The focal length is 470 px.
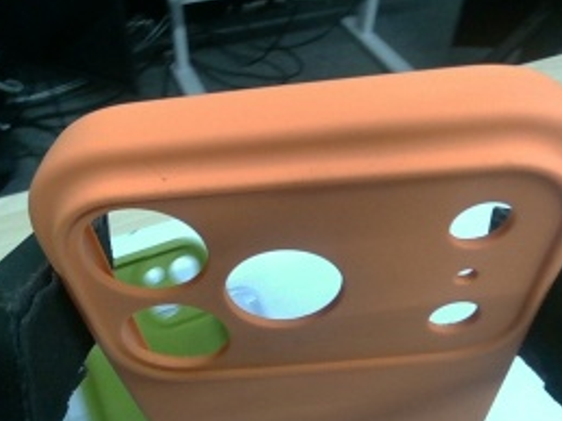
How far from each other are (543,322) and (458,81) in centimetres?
4.8

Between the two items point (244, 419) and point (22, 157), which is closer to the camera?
point (244, 419)

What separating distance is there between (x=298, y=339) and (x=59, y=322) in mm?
39

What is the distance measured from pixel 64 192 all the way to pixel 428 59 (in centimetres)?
190.7

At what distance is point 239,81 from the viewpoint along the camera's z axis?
1657 mm

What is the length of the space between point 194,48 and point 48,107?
0.591m

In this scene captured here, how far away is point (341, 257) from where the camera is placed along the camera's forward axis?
68mm

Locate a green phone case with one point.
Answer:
[170, 317]

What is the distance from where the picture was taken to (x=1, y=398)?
0.220 feet

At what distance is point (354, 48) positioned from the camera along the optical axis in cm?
181.9

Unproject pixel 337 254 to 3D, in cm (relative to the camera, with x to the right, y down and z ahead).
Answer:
(0.8, 0.6, 6.8)

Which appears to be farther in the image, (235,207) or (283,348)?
(283,348)

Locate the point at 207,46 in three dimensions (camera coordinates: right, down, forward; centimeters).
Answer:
(-28.7, -63.2, 178.9)

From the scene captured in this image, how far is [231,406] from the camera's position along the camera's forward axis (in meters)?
0.094

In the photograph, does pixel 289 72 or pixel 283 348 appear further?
pixel 289 72

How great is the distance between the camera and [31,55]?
4.459ft

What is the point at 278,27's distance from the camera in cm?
190.0

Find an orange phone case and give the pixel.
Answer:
(317, 268)

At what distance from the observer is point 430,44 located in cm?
185.4
